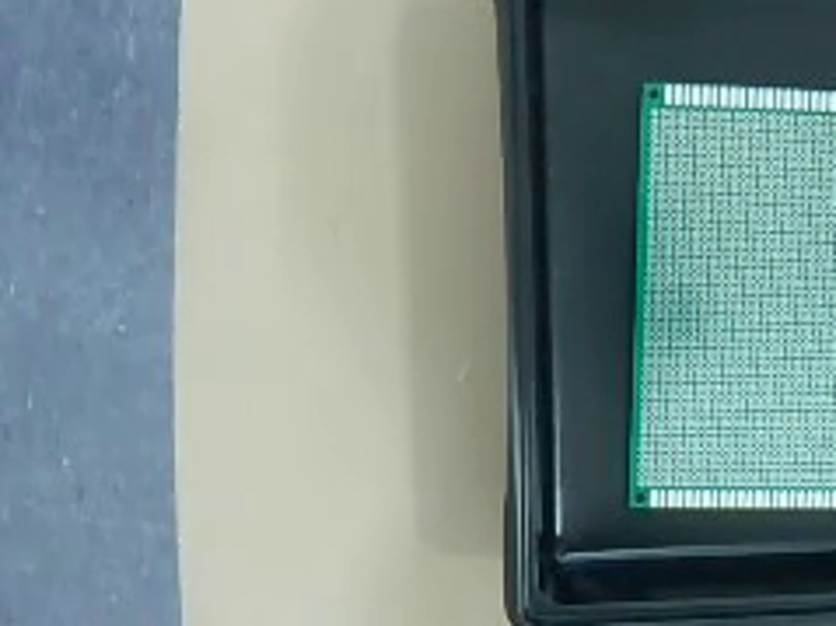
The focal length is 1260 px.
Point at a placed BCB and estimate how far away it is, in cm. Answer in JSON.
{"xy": [781, 299], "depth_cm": 34.8}
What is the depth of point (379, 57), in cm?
33.1
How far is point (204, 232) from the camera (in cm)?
33.9
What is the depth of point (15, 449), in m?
1.240
